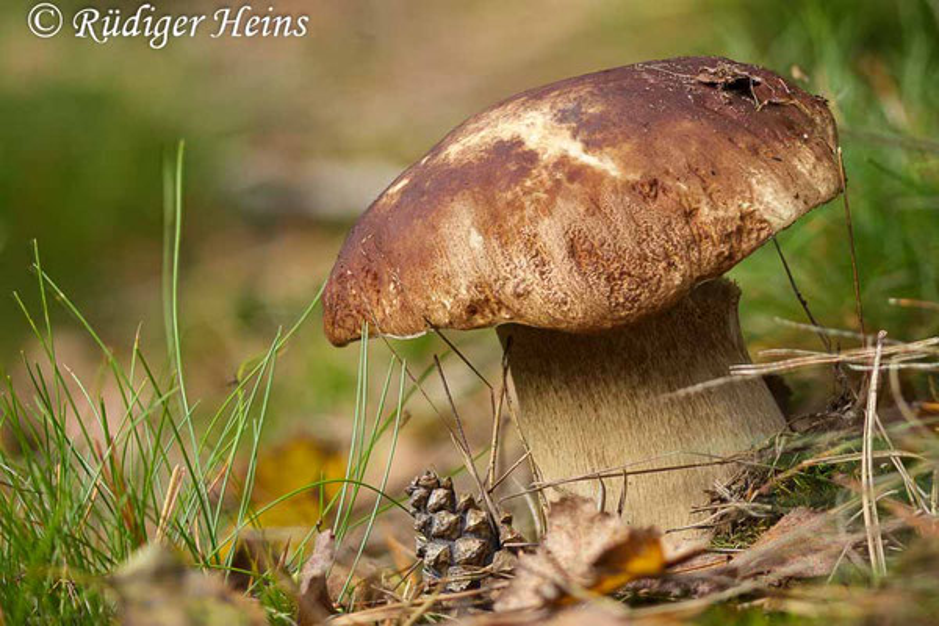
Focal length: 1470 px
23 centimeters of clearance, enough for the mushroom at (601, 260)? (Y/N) Y.
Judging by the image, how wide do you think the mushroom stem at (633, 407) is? 7.1 centimeters.
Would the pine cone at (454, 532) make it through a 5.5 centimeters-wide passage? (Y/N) Y.
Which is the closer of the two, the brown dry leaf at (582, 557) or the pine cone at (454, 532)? The brown dry leaf.
